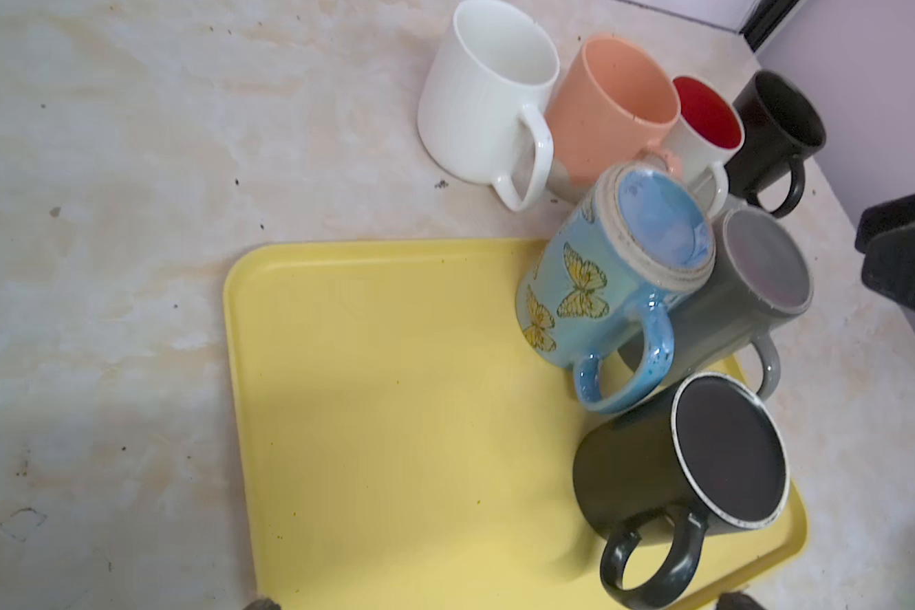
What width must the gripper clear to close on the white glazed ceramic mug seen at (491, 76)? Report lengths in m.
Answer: It's about 0.090 metres across.
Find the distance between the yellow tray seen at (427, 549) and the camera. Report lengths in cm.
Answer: The camera is 25.9 centimetres from the yellow tray seen at (427, 549).
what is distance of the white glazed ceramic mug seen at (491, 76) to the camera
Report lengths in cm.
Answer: Maybe 30.3 centimetres.
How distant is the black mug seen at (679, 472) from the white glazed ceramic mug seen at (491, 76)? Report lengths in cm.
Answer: They're about 25.7 centimetres apart.
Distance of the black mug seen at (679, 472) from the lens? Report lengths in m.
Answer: It's roughly 0.227 metres from the lens.
